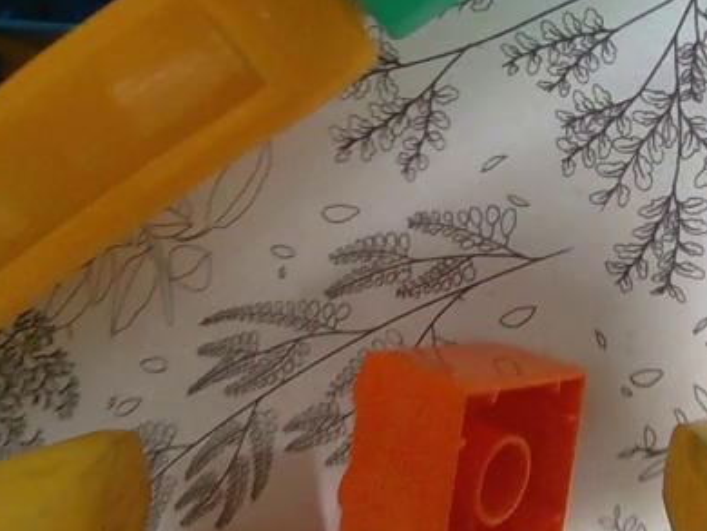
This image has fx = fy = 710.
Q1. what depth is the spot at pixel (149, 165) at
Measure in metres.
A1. The camera is 0.102 metres from the spot at pixel (149, 165).

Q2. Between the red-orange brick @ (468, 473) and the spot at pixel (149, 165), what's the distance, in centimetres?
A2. They're about 6.3 centimetres apart.

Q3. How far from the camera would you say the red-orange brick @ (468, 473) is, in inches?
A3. Its depth is about 4.0 inches.

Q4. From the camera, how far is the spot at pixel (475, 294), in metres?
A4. I'd estimate 0.126 metres.

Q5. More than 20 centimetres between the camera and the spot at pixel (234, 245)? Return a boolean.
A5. False

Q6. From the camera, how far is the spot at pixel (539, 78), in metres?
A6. It's roughly 0.120 metres from the lens.

